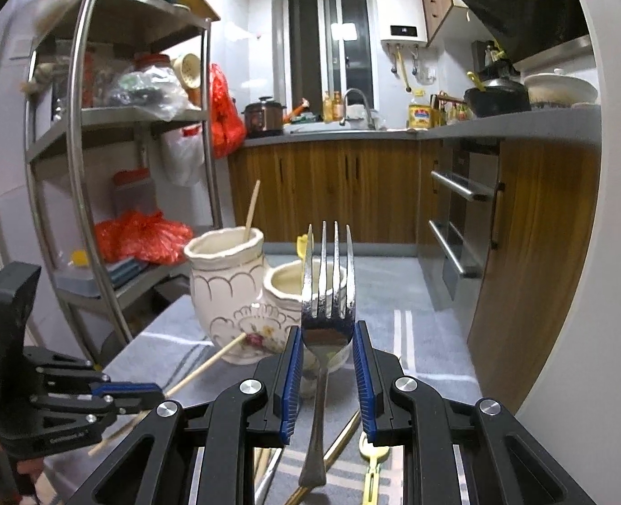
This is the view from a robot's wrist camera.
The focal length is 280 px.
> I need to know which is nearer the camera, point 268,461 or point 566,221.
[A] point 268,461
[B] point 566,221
A
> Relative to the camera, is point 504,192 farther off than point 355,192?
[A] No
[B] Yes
A
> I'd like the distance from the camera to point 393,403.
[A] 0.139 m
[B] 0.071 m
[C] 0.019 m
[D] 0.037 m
B
